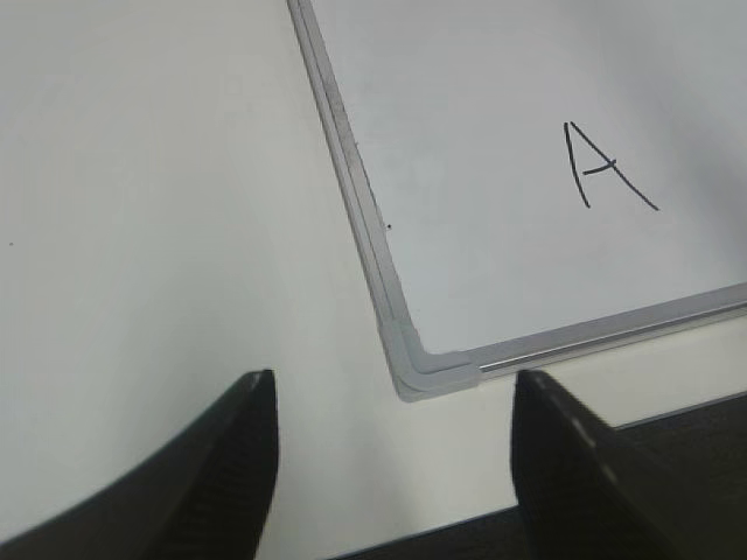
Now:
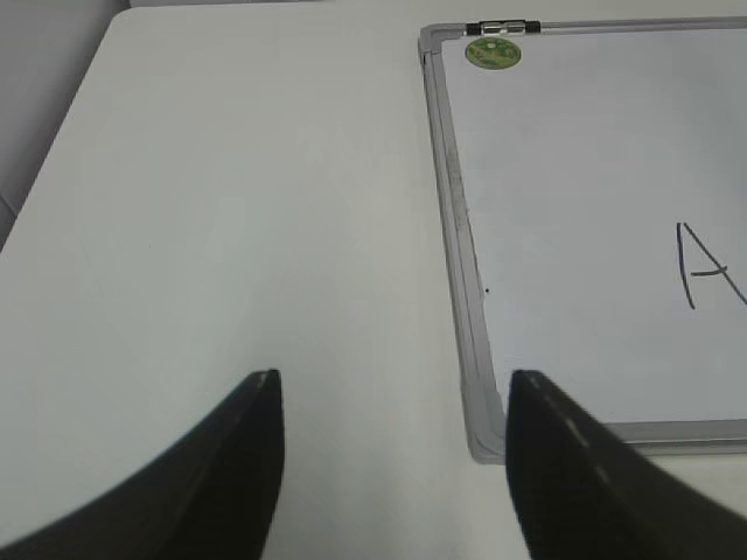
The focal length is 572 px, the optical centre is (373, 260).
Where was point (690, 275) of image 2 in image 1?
[582, 174]
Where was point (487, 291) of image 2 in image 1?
[389, 226]
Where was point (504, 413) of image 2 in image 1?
[424, 348]
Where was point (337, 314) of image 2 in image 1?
[236, 279]
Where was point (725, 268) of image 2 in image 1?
[614, 162]
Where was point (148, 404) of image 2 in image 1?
[42, 418]
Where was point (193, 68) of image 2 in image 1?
[16, 22]
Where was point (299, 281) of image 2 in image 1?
[188, 251]
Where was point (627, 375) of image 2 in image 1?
[535, 286]
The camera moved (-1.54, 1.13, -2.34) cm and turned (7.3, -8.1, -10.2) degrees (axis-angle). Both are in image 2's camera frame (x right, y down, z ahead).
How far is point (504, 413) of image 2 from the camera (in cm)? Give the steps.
In image 1: (424, 348)
Lens distortion: small
With the camera's turn undone = (424, 348) rotated by (-7.3, 8.1, 10.2) degrees = (485, 443)
Parallax in y = 443 - 413 = 30 px
Pixels from centre = 443 - 260 = 183 px
Depth = (focal length * move down - pixels from centre * move ahead) / parallax = (572 * 1.13 - 183 * (-2.34)) / 30 = (646.36 - (-428.22)) / 30 = 1074.58 / 30 = 35.8 cm
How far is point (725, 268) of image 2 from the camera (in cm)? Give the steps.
In image 1: (614, 162)
Lens distortion: small
With the camera's turn undone = (614, 162) rotated by (-7.3, 8.1, 10.2) degrees = (721, 285)
Parallax in y = 285 - 268 = 17 px
Pixels from centre = 285 - 260 = 25 px
Depth = (focal length * move down - pixels from centre * move ahead) / parallax = (572 * 1.13 - 25 * (-2.34)) / 17 = (646.36 - (-58.5)) / 17 = 704.86 / 17 = 41.5 cm
